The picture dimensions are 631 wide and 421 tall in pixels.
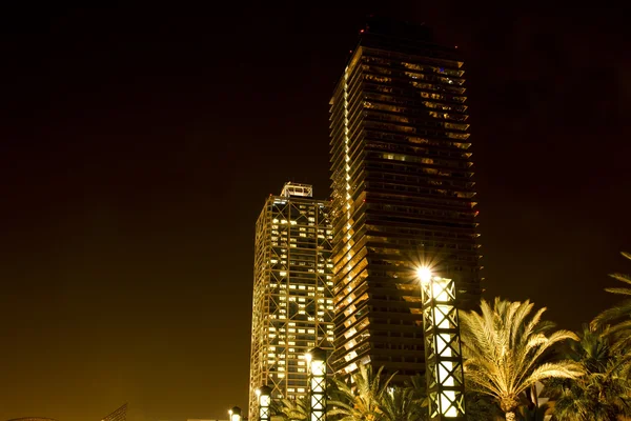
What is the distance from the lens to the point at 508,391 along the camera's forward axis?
35.2 meters

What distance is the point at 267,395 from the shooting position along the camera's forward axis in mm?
41781

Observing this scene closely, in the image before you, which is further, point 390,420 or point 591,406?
point 390,420

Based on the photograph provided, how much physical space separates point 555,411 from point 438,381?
70.7ft

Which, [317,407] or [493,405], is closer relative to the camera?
[317,407]

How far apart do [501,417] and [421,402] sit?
5.54m

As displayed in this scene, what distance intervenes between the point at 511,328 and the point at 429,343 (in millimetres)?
18436

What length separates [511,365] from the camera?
116ft

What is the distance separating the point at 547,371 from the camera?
3419cm

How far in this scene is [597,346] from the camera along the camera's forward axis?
39.2 meters

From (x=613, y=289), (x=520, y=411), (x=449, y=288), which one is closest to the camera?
(x=449, y=288)

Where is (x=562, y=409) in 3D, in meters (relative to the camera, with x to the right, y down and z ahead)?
(13.78, 11.14, 38.72)

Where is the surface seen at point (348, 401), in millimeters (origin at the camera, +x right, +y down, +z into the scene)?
(3213, 18513, 67188)

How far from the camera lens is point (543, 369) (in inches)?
1353

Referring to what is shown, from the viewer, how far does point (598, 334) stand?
40312 mm

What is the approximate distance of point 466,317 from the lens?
1378 inches

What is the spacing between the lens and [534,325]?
1577 inches

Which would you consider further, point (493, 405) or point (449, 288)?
point (493, 405)

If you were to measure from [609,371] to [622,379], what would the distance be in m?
0.71

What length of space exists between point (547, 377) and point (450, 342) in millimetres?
18743

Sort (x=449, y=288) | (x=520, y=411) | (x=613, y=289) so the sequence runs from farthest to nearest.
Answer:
(x=520, y=411) > (x=613, y=289) > (x=449, y=288)

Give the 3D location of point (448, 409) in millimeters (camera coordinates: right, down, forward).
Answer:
(3979, 5961, 20719)

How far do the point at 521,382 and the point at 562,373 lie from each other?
321 centimetres
